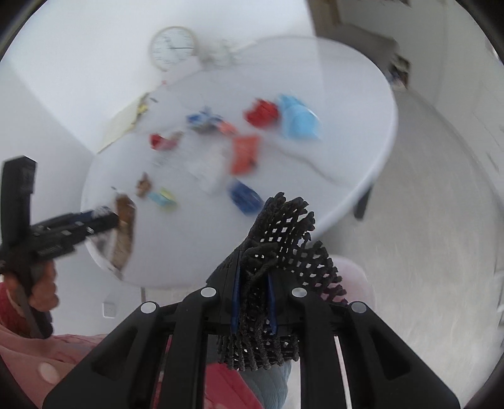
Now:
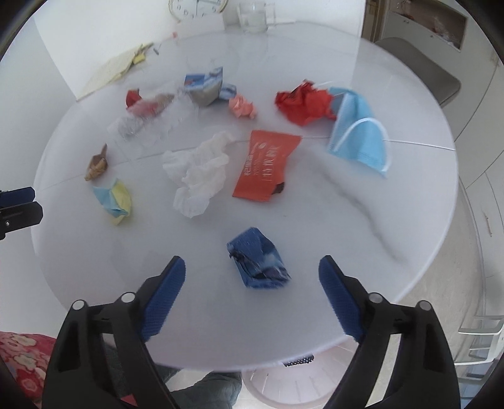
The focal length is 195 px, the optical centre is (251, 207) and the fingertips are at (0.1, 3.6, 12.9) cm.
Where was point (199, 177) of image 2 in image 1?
[210, 172]
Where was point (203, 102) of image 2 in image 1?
[203, 130]
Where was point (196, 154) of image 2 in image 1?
[206, 161]
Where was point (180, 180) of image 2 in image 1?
[200, 176]
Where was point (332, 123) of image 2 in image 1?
[280, 121]
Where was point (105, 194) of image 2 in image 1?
[157, 196]
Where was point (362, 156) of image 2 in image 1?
[302, 134]
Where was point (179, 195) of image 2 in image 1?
[201, 183]
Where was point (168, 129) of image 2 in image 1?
[186, 153]
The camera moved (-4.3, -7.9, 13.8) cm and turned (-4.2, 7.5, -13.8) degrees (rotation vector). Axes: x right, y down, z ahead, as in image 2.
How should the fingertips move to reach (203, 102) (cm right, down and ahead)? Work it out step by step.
In image 1: (203, 130)
Lens distortion: too large to triangulate
Estimated depth ≈ 25.4 cm
Right of the camera ≈ -7.1 cm
Down from the camera ≈ -15.6 cm
Offset = (right, down, depth) − fingertips = (-7.1, -15.6, 25.4) − (0.1, 3.6, 12.9) = (-7.2, -19.2, 12.5) cm
If I closed now, would that point be between the fingertips? no
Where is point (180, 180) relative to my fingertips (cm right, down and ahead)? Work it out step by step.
In image 1: (200, 176)
Lens distortion: small
Without the rotation = (200, 176) rotated by (4.2, -7.5, 13.8) degrees = (182, 144)
Parallax in y = 144 − 180 = -36 px
Pixels from centre = 144 − 207 = -63 px
Depth = (focal length × move down − pixels from centre × move ahead) / parallax = (195 × (-7.9) − (-63) × 13.8) / (-36) = (-1540.5 − (-869.4)) / (-36) = -671.1 / (-36) = 18.6 cm
Right of the camera ≈ -7.2 cm
Down from the camera ≈ -2.7 cm
Offset = (right, down, depth) − fingertips = (-7.2, -2.7, 18.6) − (0.1, 3.6, 12.9) = (-7.3, -6.3, 5.7) cm
If I closed now, would that point be between the fingertips? no
